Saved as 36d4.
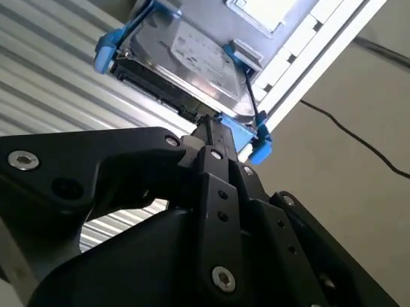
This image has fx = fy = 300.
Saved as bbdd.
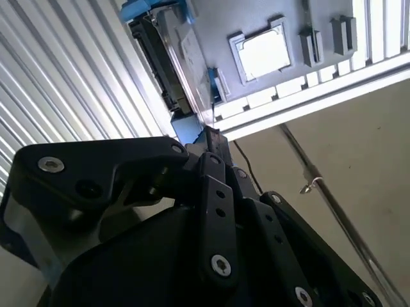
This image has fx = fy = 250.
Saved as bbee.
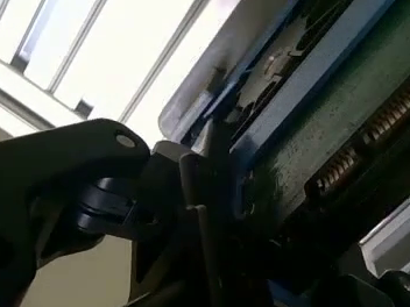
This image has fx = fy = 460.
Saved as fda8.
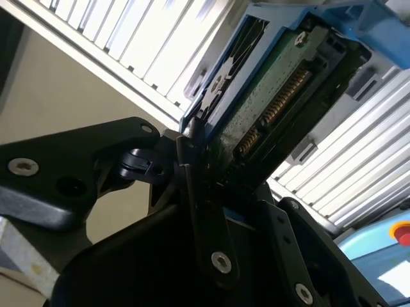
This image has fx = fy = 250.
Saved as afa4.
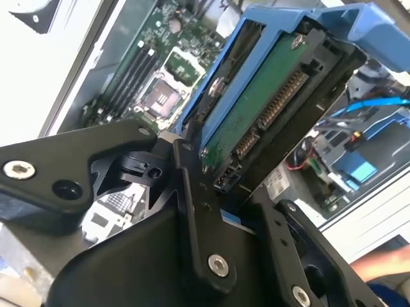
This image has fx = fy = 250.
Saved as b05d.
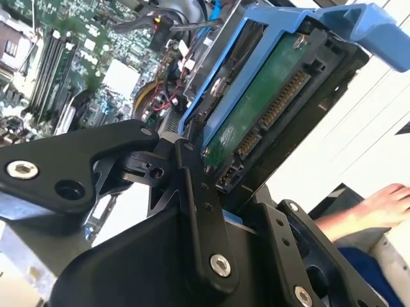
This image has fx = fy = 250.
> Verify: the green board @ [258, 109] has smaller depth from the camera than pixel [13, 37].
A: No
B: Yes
B: Yes
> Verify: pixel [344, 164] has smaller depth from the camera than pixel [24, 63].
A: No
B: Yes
A: No
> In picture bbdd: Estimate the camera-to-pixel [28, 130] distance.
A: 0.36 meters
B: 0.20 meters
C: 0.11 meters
A: 0.36 meters
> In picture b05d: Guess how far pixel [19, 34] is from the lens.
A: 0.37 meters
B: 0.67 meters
A: 0.37 meters
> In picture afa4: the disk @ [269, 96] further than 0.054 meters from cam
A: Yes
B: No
A: Yes
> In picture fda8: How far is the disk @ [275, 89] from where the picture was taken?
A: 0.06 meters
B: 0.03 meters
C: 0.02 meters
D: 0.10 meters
D: 0.10 meters
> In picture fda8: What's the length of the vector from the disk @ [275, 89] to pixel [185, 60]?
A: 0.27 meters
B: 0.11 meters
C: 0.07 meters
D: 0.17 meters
A: 0.27 meters
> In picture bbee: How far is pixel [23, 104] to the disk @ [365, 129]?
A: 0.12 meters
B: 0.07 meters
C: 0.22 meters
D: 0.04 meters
C: 0.22 meters
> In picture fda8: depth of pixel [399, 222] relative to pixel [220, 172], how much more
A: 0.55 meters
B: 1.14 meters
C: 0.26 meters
C: 0.26 meters
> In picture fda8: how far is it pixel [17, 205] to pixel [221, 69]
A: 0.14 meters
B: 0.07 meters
A: 0.14 meters
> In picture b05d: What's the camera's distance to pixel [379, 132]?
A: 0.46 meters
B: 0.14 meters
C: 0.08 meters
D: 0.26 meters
A: 0.46 meters
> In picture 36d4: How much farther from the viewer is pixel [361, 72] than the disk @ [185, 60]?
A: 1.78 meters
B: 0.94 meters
B: 0.94 meters
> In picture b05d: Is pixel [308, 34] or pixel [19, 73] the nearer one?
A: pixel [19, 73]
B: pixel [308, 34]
B: pixel [308, 34]
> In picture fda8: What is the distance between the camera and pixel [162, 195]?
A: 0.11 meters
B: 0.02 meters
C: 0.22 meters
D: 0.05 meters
A: 0.11 meters
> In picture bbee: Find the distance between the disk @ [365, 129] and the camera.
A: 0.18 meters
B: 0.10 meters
B: 0.10 meters
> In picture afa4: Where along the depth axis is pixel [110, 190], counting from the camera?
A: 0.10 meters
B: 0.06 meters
A: 0.10 meters
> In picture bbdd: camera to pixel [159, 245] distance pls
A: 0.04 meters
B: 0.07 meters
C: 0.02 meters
B: 0.07 meters
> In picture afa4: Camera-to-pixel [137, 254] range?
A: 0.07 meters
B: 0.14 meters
A: 0.07 meters
